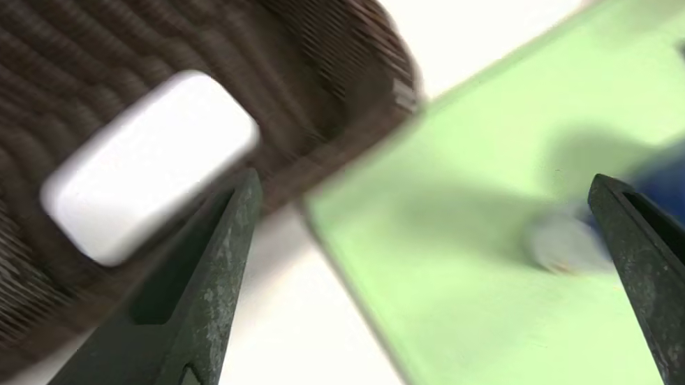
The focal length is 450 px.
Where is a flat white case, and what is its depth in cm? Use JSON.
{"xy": [152, 163], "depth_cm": 27.9}
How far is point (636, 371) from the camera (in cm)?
30.8
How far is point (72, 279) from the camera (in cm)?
29.4
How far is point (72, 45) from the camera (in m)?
0.295
